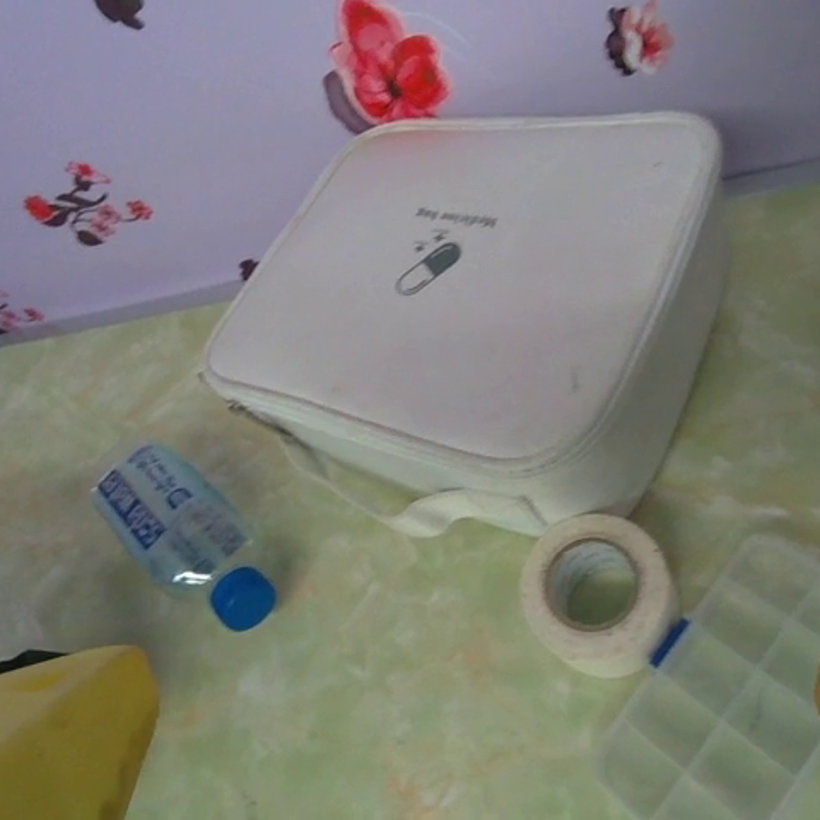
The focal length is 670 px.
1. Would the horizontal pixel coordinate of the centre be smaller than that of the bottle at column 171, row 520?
No
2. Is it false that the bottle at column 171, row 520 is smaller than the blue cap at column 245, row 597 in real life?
Yes
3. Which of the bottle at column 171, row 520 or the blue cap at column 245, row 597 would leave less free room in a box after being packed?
The bottle
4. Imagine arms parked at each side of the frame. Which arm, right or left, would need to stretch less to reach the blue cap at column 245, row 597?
Left
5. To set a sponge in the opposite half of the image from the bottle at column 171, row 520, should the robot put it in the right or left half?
Right
